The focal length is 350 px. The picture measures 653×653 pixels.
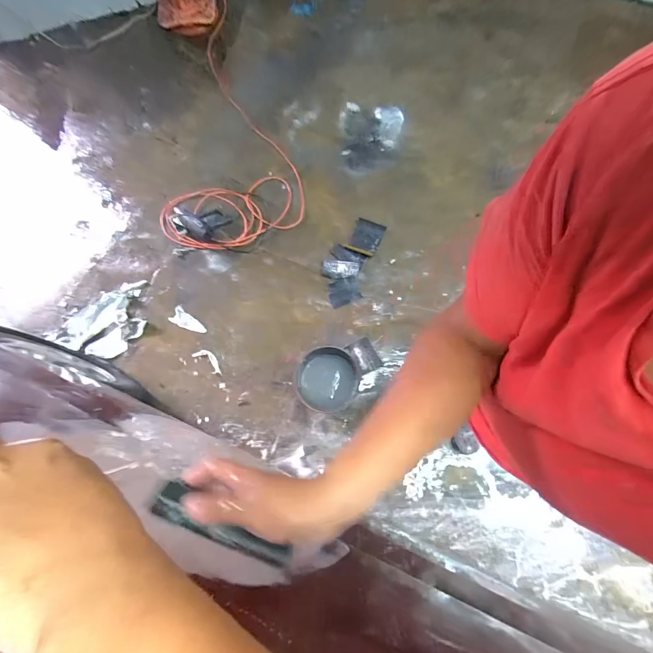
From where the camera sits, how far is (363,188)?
1766mm

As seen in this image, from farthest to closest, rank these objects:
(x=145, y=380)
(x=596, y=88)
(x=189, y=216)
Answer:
1. (x=189, y=216)
2. (x=145, y=380)
3. (x=596, y=88)

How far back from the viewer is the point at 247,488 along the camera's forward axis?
32.7 centimetres

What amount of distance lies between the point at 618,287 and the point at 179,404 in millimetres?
1474

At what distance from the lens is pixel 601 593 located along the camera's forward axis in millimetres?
1230

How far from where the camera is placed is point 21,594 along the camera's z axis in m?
0.150

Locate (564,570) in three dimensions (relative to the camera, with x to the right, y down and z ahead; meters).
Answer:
(0.867, 0.890, 1.257)

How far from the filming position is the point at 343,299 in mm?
1542

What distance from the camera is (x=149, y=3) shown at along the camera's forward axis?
199.5 cm

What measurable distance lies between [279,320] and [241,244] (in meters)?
0.417

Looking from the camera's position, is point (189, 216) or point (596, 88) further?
point (189, 216)

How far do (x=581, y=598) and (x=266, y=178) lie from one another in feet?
7.051

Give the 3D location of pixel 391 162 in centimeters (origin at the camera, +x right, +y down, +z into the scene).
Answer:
(34.4, -87.4, 183.6)

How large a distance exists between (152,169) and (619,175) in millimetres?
2068

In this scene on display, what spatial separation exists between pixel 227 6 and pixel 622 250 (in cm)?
287.3

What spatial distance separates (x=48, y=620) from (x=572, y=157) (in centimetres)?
34.3

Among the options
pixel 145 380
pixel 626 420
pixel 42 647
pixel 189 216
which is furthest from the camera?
pixel 189 216

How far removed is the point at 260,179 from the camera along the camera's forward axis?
1.723 metres

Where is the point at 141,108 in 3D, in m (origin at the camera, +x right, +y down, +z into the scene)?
(-0.963, -1.137, 1.798)

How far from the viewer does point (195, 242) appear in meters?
1.626

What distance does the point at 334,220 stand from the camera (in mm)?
1719

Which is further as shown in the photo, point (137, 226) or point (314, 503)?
point (137, 226)
